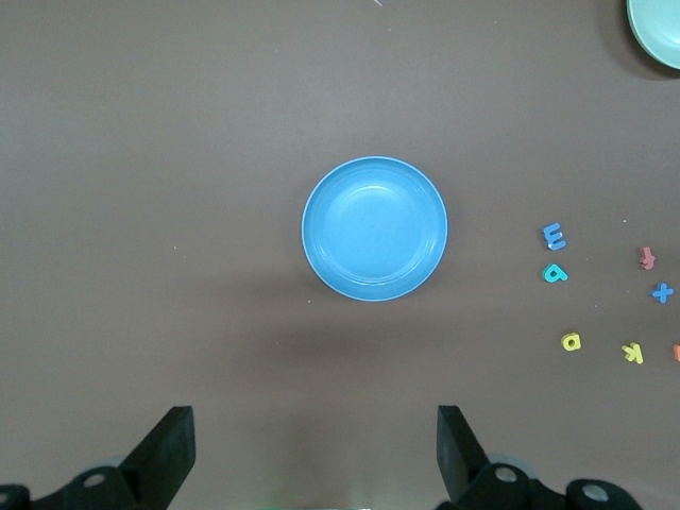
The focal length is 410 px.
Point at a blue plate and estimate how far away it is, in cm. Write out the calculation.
Position in the image: (374, 218)
Endpoints: (374, 156), (374, 301)
Apparent size = 301 − 156 = 145 px
True size ≈ 19.7 cm
Distance = focal length × true size / apparent size = 410 × 19.7 / 145 = 55.7 cm
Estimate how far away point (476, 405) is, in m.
0.632
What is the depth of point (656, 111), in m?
0.554
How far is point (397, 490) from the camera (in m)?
0.658
